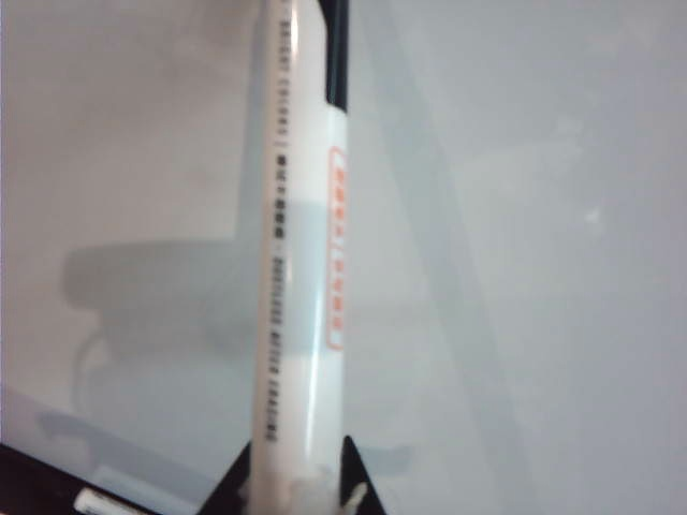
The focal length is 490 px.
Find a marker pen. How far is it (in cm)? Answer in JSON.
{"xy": [298, 359], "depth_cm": 8.2}
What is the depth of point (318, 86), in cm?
8.7
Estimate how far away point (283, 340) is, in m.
0.082
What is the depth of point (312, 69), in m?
0.087
